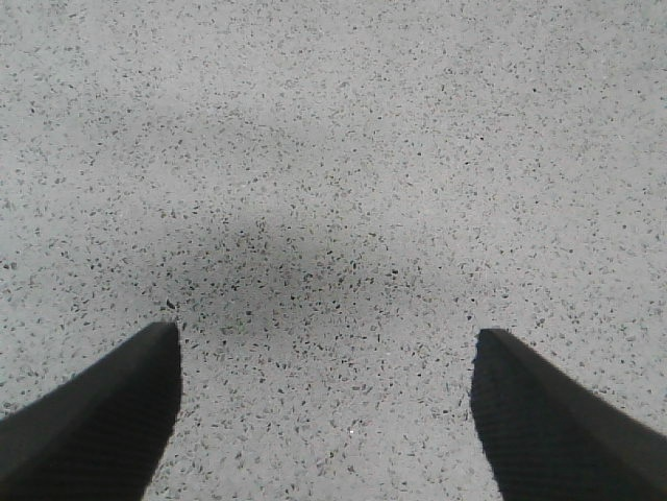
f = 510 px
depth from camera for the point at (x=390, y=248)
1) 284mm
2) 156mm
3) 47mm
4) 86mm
1
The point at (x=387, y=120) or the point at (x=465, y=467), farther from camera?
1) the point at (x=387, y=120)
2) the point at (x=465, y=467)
1
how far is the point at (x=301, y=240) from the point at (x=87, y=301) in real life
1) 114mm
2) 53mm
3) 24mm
1
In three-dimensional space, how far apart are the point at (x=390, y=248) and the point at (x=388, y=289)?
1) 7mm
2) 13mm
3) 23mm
3
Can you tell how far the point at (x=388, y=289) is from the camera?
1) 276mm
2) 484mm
1
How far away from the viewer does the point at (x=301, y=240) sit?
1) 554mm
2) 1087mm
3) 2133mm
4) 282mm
4
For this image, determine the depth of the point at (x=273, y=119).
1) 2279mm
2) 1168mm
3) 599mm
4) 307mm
4
